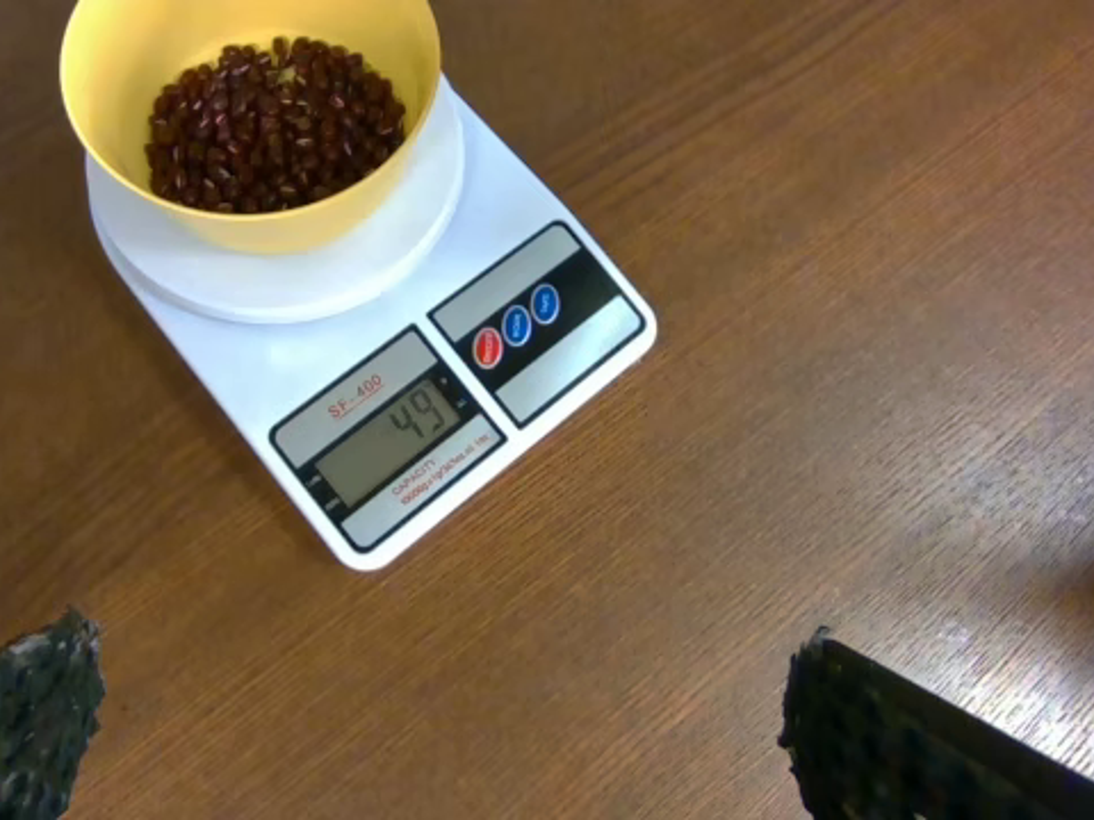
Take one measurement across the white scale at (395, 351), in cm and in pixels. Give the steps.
True size ≈ 15.1 cm
Edges: (208, 386), (507, 147)
Apparent size = √((507 − 208)² + (386 − 147)²) = 383 px
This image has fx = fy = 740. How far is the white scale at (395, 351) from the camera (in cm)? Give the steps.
Distance = focal length × true size ÷ apparent size = 740 × 15.1 ÷ 383 = 29.2 cm
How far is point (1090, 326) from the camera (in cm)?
31.6
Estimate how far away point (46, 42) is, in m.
0.334
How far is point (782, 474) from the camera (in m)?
0.291
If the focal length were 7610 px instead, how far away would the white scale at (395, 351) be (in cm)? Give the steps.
Distance = focal length × true size ÷ apparent size = 7610 × 15.1 ÷ 383 = 300.0 cm
